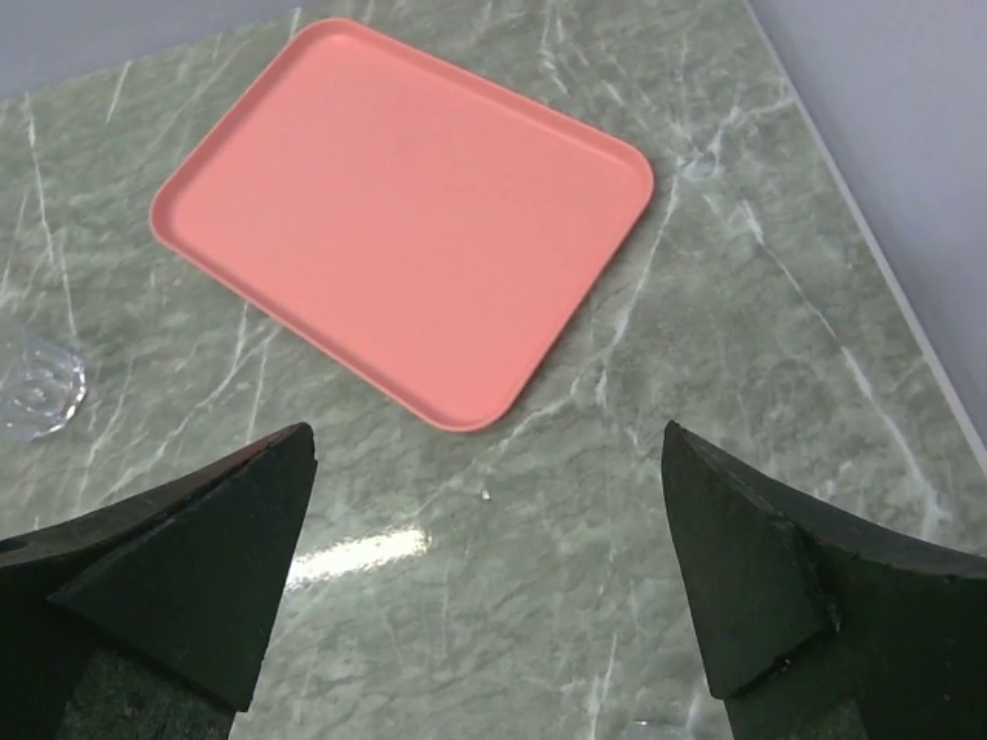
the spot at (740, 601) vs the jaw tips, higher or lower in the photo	Lower.
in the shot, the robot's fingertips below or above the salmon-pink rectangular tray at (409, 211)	Below.
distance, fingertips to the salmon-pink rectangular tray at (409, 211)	295 millimetres.
